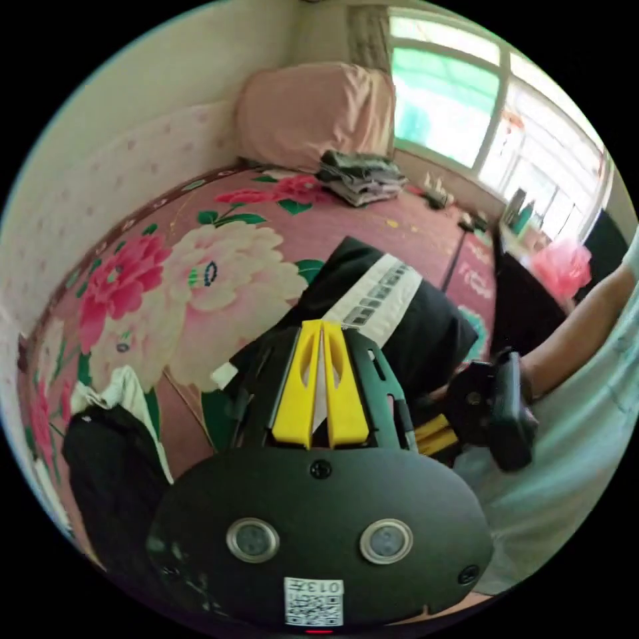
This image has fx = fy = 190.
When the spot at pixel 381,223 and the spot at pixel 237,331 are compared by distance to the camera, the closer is the spot at pixel 237,331.
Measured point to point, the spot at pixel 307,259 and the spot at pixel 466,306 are 48.5 centimeters apart.
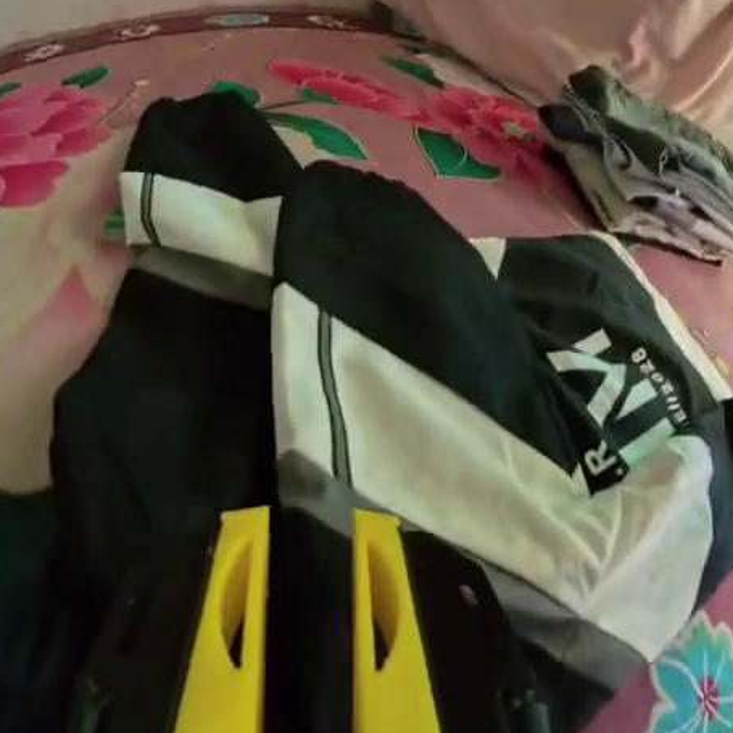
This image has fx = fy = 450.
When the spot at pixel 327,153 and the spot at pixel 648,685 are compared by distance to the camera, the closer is the spot at pixel 648,685.
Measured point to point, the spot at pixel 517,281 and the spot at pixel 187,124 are 47.5 centimeters apart.
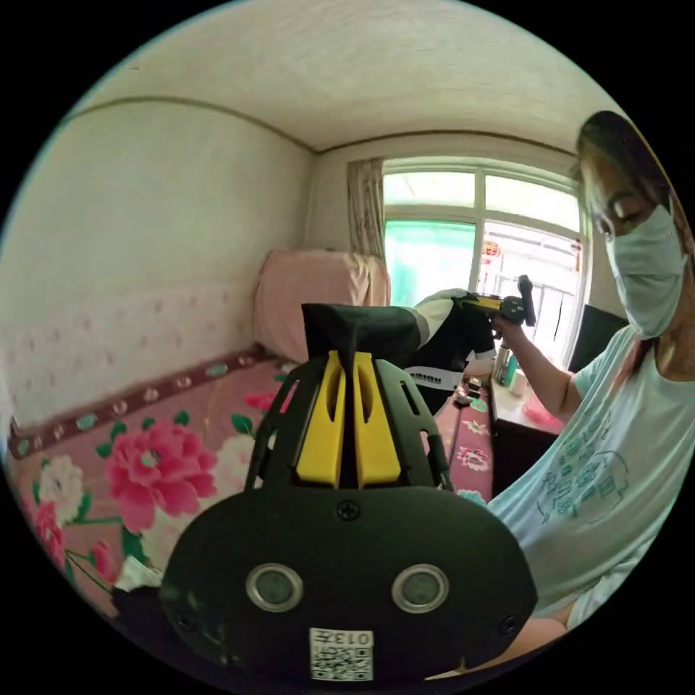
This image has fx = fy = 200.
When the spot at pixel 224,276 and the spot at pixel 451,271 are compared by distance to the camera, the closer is the spot at pixel 224,276.
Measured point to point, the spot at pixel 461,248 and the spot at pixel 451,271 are 24.6 centimeters apart.
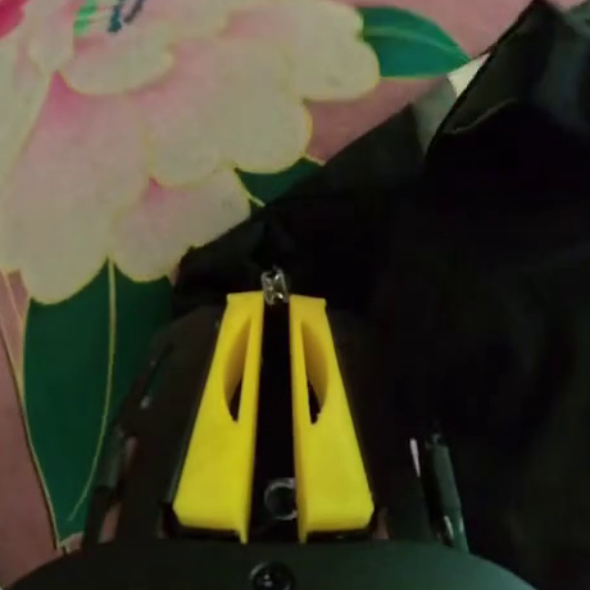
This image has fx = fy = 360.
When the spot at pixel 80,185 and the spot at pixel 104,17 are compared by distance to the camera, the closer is the spot at pixel 80,185.
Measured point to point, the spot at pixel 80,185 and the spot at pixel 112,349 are 13.6 centimeters apart.
